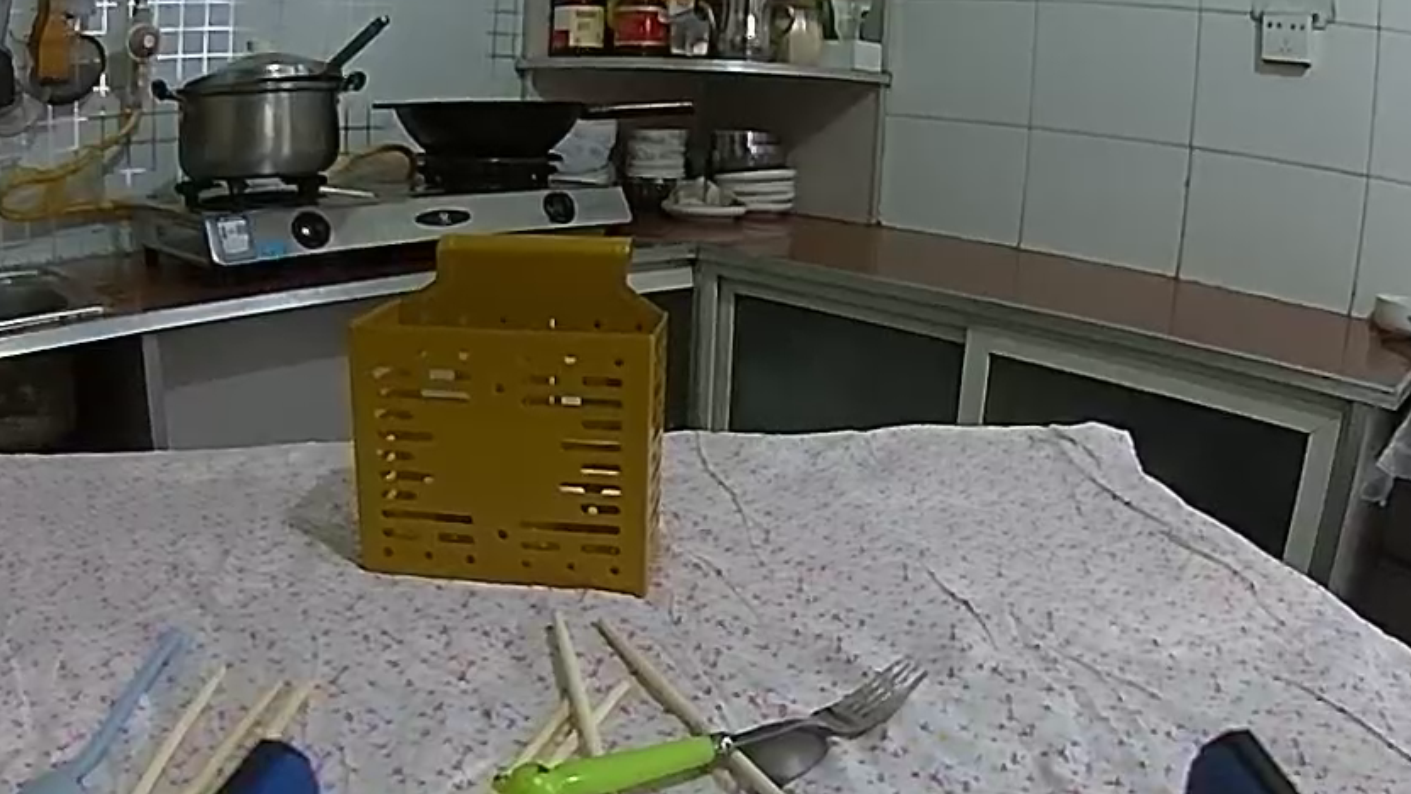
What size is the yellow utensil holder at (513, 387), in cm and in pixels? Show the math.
Physical span ~ 18.3 cm
Edges: (493, 580), (515, 237)
Span in pixels = sqrt((515 - 493)**2 + (580 - 237)**2) = 344 px
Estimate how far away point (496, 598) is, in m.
0.500
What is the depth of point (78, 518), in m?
0.530
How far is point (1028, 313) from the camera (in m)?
1.327
